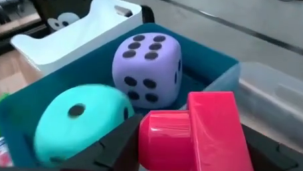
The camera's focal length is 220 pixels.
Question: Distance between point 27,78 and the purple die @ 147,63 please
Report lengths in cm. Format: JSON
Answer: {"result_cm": 28.4}

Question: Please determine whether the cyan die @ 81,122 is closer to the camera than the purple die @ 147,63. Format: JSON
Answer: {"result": true}

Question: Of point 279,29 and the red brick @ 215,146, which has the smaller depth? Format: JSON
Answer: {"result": "red brick @ 215,146"}

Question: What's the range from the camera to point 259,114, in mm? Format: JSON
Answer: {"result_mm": 253}

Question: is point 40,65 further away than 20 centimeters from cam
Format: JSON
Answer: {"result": true}

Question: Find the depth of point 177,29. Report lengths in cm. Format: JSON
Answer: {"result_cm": 211.1}

